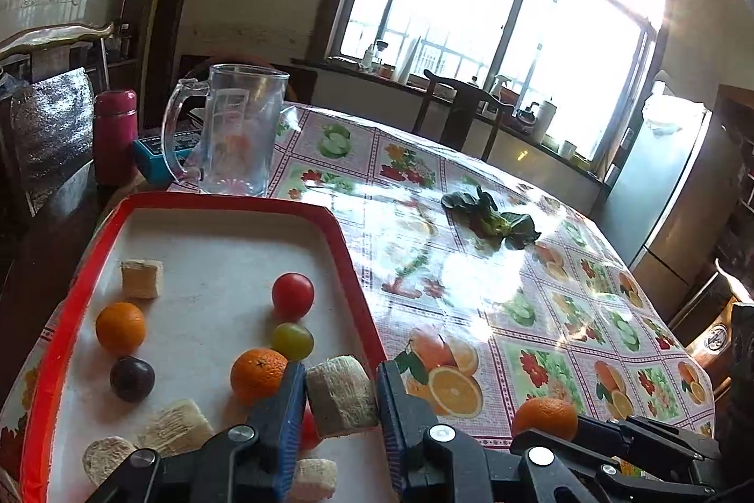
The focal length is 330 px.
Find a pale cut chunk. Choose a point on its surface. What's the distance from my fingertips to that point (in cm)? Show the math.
Where the fingertips would meet: at (339, 372), depth ≈ 13.1 cm
Pale cut chunk: at (340, 392), depth ≈ 10.9 cm
Ahead = object depth − fingertip depth = 10.9 − 13.1 = -2.2 cm
Right of the fingertips ≈ 0.0 cm
Down from the fingertips ≈ 0.2 cm
Distance = √(ahead² + right² + down²) = √((-2.2)² + 0.0² + 0.2²) = 2.2 cm
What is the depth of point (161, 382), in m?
0.18
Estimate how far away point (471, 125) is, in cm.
140.5
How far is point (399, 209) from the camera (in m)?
0.43
